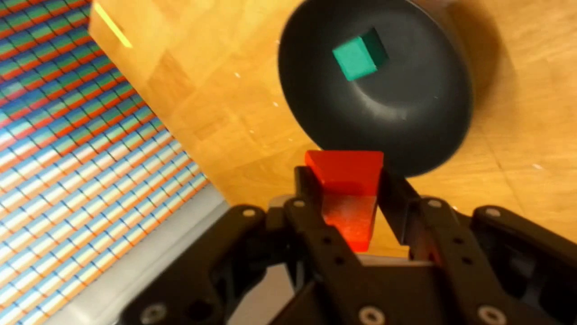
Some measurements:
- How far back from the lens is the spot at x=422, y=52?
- About 28.4 cm
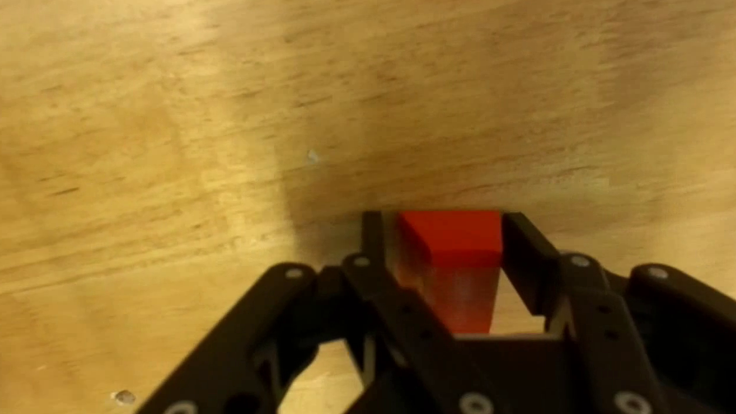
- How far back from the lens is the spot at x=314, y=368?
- About 20.2 cm
